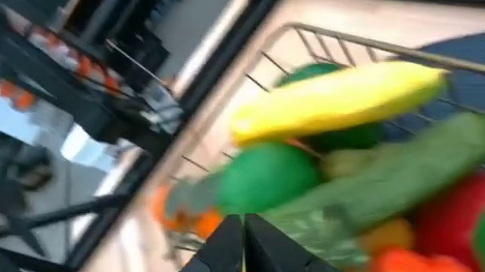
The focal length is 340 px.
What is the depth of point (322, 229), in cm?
16.9
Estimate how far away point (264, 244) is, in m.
0.080
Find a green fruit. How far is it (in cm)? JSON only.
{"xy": [272, 173], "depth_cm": 21.6}
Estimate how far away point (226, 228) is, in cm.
9.1
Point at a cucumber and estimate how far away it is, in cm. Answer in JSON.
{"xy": [377, 193], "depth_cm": 17.8}
